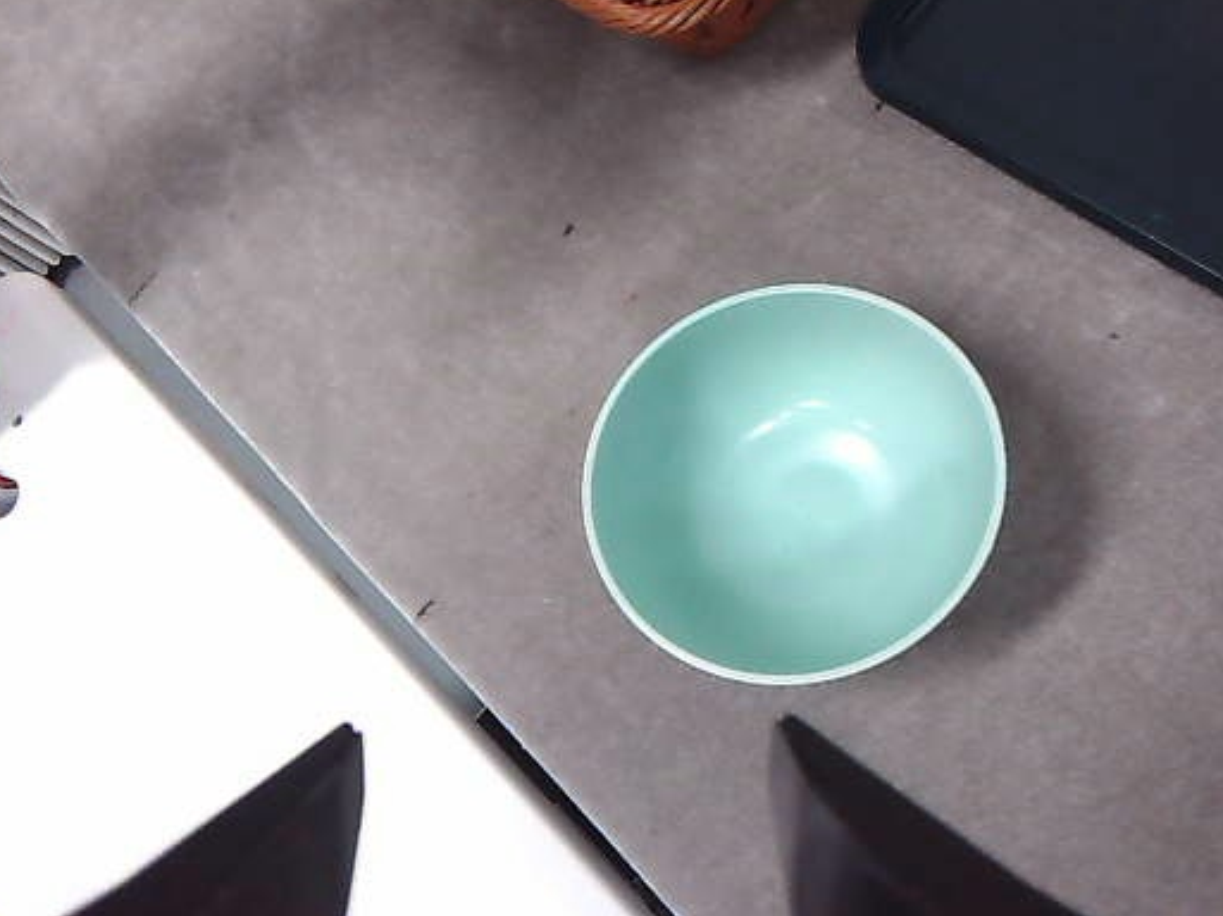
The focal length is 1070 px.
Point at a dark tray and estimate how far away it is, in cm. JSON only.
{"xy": [1124, 70], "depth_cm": 35.8}
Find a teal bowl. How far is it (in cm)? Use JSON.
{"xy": [795, 483], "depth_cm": 36.1}
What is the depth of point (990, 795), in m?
0.315
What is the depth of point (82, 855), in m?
0.423
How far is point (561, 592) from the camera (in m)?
0.382
